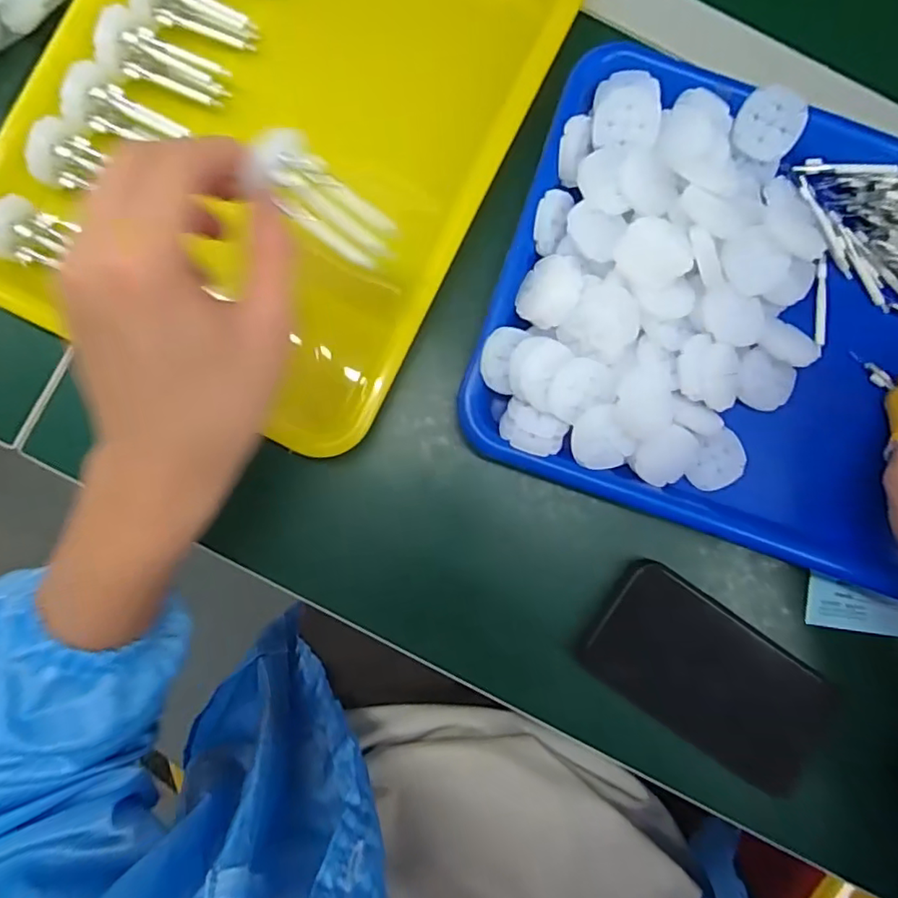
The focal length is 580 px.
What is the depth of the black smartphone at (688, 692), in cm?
32.4
